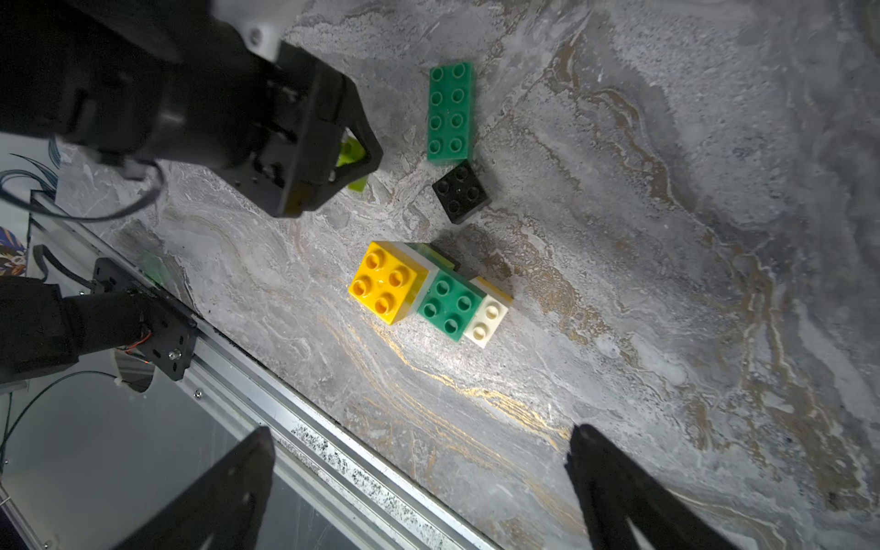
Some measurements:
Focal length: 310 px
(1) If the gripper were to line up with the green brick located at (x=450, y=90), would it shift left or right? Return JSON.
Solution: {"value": "right"}
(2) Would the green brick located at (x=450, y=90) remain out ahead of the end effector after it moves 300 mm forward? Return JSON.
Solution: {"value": false}
